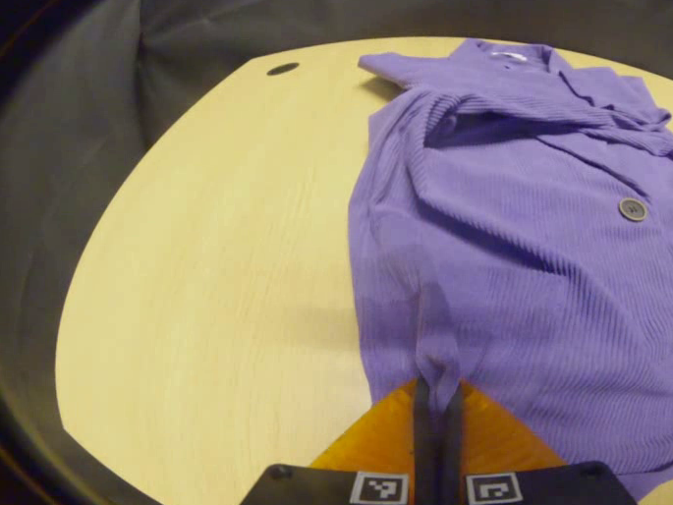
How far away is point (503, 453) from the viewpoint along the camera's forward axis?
0.071 meters

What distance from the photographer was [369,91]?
1.143 feet

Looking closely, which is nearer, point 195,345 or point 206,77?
point 195,345

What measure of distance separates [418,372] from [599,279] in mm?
123

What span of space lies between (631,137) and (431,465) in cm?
34.0

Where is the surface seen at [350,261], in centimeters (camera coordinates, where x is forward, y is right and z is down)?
(19.8, 0.8, 0.7)

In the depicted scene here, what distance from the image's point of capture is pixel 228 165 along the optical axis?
1.055 feet

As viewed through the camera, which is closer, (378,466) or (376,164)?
(378,466)

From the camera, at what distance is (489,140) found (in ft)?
0.737

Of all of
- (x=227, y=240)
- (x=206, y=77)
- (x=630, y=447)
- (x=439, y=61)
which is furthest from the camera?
(x=206, y=77)

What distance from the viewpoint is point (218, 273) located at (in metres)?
0.236

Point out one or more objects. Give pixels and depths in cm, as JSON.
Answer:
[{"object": "table", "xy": [202, 272], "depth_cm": 24.1}, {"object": "purple garment", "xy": [556, 272], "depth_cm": 14.6}]

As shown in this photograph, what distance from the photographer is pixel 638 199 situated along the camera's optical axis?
0.150 metres

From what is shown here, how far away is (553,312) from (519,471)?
111mm

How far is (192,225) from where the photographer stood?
0.921 feet

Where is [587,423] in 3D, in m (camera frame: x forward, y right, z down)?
(0.097, 0.116, 0.102)

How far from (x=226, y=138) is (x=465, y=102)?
294 millimetres

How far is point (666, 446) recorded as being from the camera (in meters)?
0.061
